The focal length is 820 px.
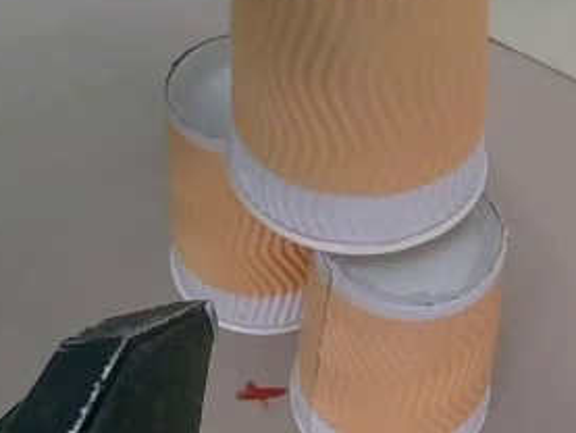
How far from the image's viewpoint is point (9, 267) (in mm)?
320

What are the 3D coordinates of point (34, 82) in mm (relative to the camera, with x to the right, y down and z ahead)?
(-110, -58, 386)

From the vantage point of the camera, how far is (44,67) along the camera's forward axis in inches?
15.44

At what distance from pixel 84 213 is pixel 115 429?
0.274 meters

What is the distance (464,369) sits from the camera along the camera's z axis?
22.8 centimetres

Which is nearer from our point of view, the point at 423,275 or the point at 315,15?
the point at 315,15

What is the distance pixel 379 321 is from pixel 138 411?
14.0 centimetres

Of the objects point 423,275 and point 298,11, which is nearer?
point 298,11

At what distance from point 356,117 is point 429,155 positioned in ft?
0.073

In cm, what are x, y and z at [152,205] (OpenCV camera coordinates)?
(-5.2, -0.4, 33.9)

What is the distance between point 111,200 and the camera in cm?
34.1

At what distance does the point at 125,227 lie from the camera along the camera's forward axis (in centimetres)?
33.2

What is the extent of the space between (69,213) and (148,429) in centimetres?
26.9

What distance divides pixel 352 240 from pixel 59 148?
0.193 m

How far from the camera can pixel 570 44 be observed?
1.347 feet

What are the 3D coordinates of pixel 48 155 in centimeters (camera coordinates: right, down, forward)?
(-9.7, -2.5, 35.7)

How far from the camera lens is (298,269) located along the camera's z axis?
27.9 centimetres

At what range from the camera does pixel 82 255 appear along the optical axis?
0.323 meters

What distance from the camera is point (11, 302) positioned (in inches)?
12.16

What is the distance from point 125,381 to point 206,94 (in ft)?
0.619
